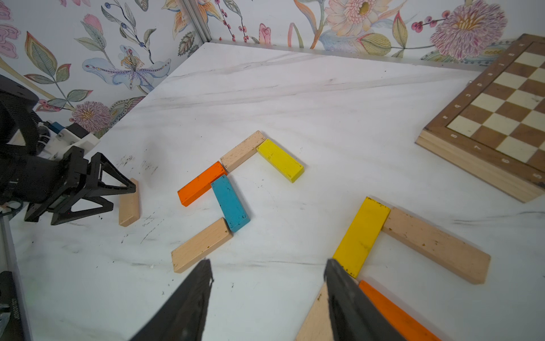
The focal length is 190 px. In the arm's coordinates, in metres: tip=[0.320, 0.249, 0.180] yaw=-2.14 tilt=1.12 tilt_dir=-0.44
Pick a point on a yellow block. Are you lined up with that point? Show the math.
Yellow block: pixel (352, 251)
Spot straight below the gripper: (302, 296)
Gap right in the image: about 0.065 m
Gap up in the image: about 0.039 m
Image right, in the arm's axes = (cos(yaw), sin(yaw)) = (cos(-2.14), sin(-2.14)) = (-0.539, -0.842)
Image up, in the arm's axes = (-sin(yaw), cos(yaw)) = (0.842, -0.539)
Move = gap right * image right + gap up * image up = 0.065 * (-0.539, -0.842) + 0.039 * (0.842, -0.539) = (-0.002, -0.076) m
Target = tip + move = (0.320, 0.249) + (-0.002, -0.076) = (0.318, 0.173) m
Length of the move = sqrt((-0.002)^2 + (-0.076)^2) = 0.076 m
Lined up (within 0.02 m)? 0.076 >= 0.02, so no
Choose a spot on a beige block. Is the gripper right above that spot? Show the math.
Beige block: pixel (239, 154)
Spot straight below the gripper: (302, 296)
Gap right in the image: about -0.089 m
Gap up in the image: about 0.200 m
Image right, in the arm's axes = (cos(yaw), sin(yaw)) = (cos(-2.14), sin(-2.14)) = (-0.539, -0.842)
Image up, in the arm's axes = (-sin(yaw), cos(yaw)) = (0.842, -0.539)
Move = gap right * image right + gap up * image up = -0.089 * (-0.539, -0.842) + 0.200 * (0.842, -0.539) = (0.216, -0.033) m
Target = tip + move = (0.320, 0.249) + (0.216, -0.033) = (0.536, 0.216) m
Length of the move = sqrt(0.216^2 + (-0.033)^2) = 0.219 m
Lined up (within 0.02 m)? 0.219 >= 0.02, so no
